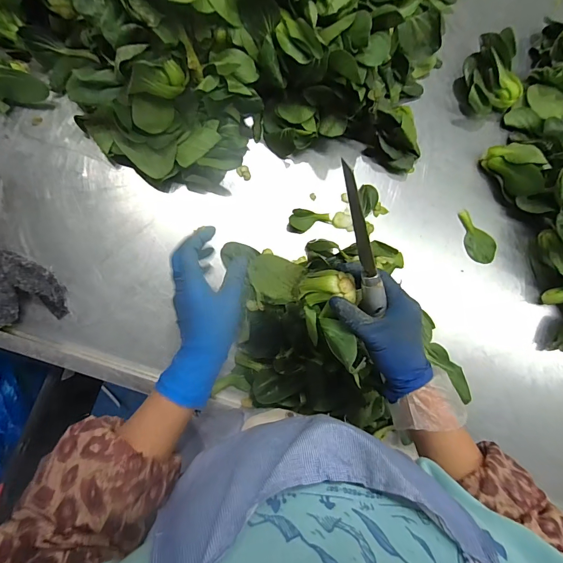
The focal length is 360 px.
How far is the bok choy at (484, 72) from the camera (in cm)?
57.7
